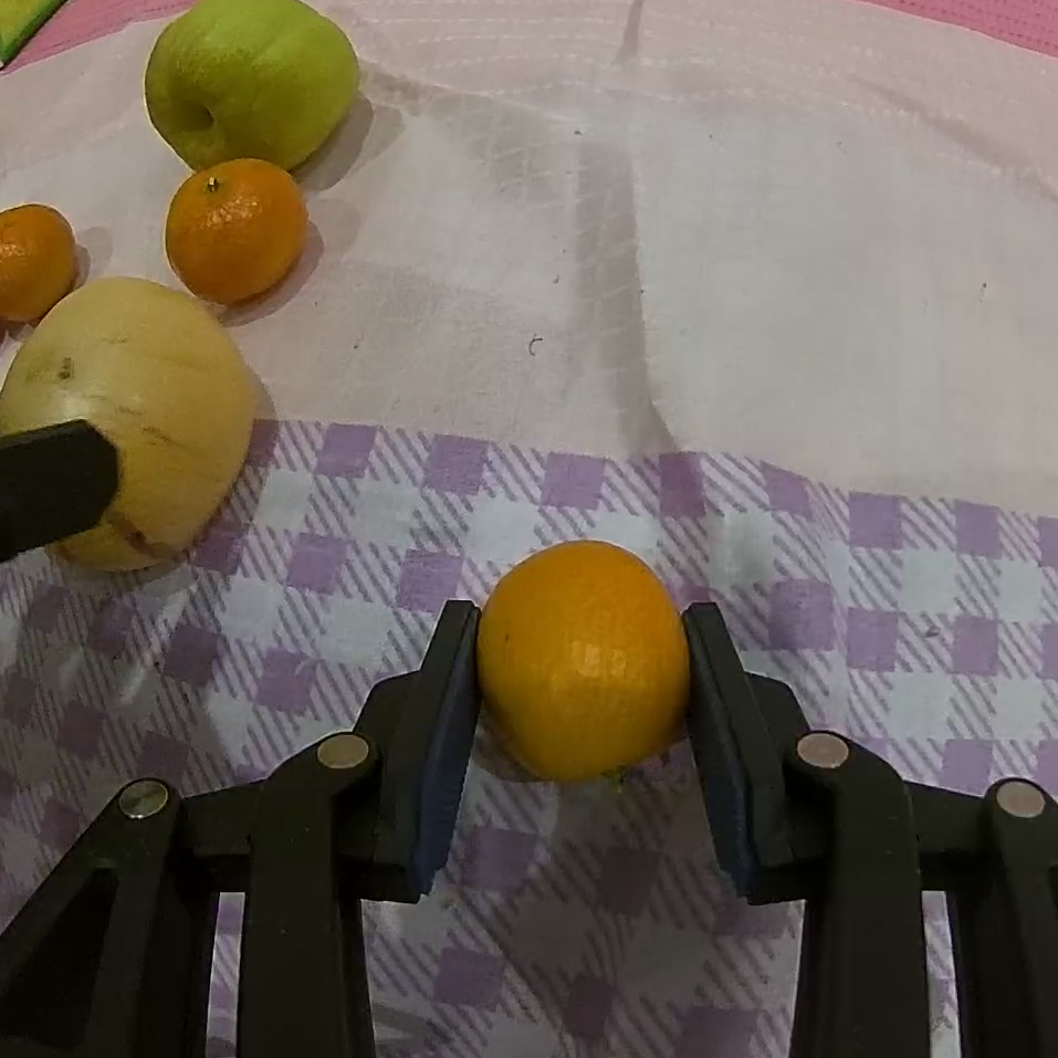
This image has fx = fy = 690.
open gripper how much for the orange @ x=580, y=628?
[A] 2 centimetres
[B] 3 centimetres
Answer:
[B] 3 centimetres
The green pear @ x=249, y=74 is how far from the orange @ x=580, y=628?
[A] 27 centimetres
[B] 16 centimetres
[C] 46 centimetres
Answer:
[B] 16 centimetres
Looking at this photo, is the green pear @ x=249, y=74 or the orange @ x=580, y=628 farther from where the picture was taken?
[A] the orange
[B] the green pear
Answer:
[B] the green pear
